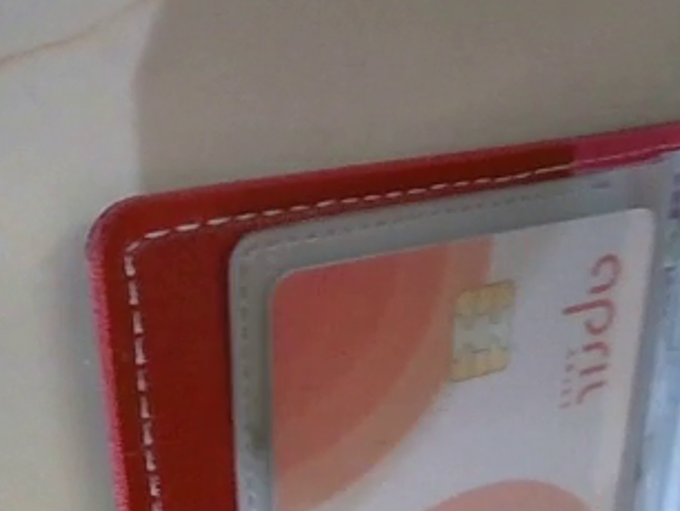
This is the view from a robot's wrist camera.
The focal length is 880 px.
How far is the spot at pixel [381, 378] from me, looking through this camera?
96 mm.
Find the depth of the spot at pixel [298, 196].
90 mm.
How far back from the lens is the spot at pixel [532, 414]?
106 mm.
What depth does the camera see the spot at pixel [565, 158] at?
108 mm.
